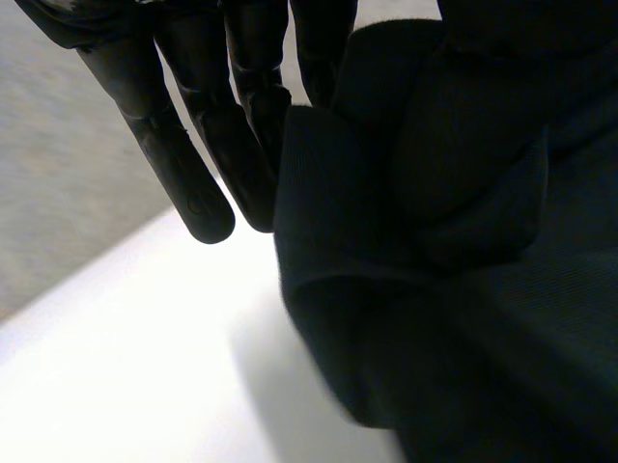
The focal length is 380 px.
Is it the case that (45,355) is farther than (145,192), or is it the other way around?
(145,192)

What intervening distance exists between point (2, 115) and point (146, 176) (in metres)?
0.178

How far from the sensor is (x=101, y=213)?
54.5cm

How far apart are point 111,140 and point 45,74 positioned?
104 mm

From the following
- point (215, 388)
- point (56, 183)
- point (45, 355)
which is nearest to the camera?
point (215, 388)

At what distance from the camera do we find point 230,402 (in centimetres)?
23.4

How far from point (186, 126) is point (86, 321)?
309 mm

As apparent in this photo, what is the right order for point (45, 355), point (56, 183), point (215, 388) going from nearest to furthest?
point (215, 388) < point (45, 355) < point (56, 183)

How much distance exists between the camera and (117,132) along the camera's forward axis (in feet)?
1.722

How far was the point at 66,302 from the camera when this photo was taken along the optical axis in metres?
0.463

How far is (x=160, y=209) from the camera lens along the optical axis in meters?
0.579

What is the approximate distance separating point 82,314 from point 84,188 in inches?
8.16

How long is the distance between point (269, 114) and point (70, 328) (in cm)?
37.0

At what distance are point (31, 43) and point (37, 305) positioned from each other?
0.335 meters

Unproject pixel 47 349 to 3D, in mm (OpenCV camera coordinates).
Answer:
(-261, 115, 374)

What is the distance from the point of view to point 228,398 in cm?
23.6

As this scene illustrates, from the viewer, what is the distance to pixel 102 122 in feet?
1.684

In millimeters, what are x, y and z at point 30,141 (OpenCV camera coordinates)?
(-361, -121, 486)

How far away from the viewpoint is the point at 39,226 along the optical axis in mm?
516

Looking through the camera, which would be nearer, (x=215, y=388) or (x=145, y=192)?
(x=215, y=388)

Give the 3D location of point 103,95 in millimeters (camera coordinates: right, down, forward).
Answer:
(-277, -188, 505)

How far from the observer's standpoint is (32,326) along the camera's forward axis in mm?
453
